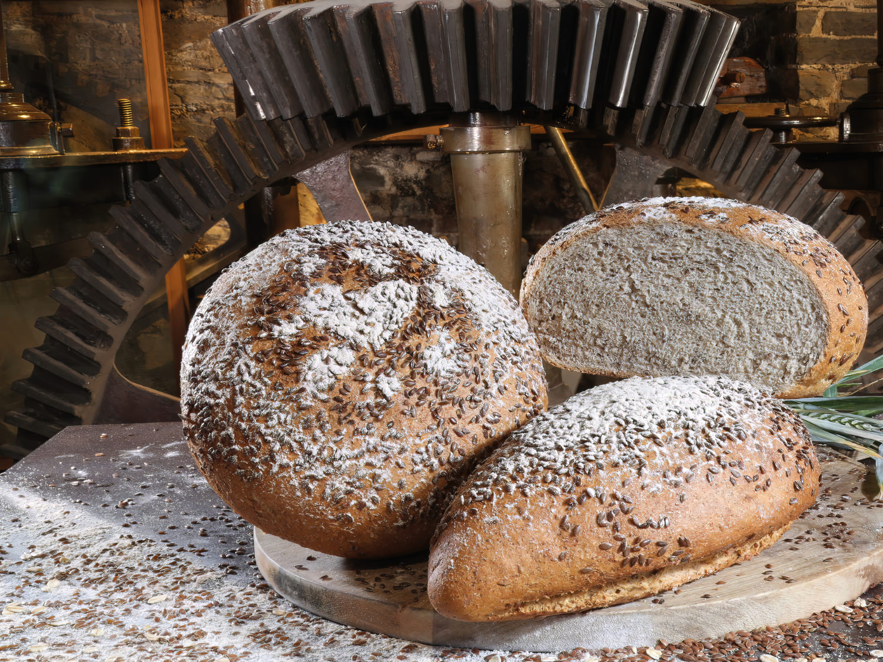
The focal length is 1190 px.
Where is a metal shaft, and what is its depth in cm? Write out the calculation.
Pixel: (488, 189)
Opposite edges: (479, 113), (514, 295)
Apparent size = sqrt((514 - 479)^2 + (295 - 113)^2) = 185 px
Actual size ≈ 15.1 cm
Depth = focal length * actual size / apparent size = 1190 * 15.1 / 185 = 97.1 cm
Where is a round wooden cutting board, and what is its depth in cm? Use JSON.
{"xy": [686, 611], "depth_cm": 60.6}
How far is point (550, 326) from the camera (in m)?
0.94
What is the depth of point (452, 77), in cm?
89.3
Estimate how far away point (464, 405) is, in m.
0.64
